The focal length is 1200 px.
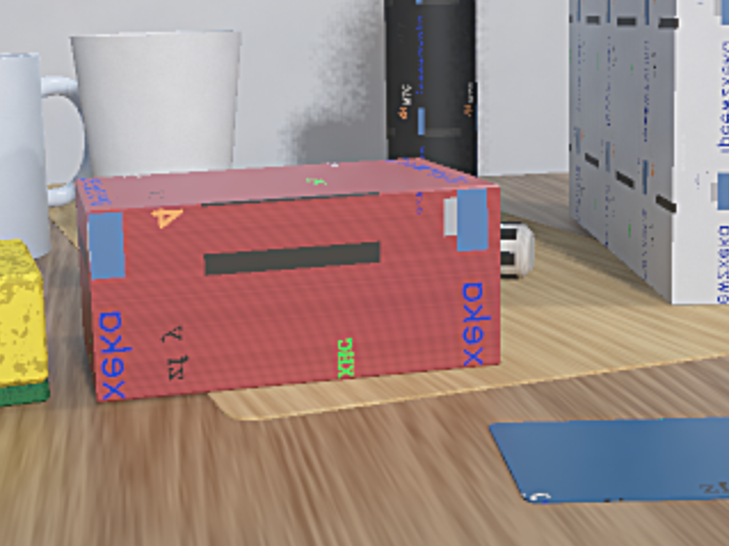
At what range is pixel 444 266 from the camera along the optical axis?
15.14 inches

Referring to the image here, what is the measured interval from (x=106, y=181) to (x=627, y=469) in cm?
20.1

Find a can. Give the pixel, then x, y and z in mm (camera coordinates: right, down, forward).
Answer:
(433,69), at (39, -115, 679)

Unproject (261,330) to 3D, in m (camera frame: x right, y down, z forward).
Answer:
(-0.032, 0.018, 0.372)

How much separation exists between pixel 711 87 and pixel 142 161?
22.9 centimetres

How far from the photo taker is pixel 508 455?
0.320 meters

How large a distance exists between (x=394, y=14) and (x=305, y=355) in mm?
353

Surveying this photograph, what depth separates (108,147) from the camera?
508 millimetres

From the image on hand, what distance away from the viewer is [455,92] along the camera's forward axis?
0.685m

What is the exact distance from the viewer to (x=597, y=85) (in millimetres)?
582

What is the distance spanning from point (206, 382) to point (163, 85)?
0.563ft

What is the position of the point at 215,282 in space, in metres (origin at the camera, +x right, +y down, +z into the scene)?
(-0.045, 0.003, 0.365)

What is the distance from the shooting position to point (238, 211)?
362mm

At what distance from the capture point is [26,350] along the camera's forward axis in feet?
1.184

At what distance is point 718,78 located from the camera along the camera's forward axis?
45.1cm
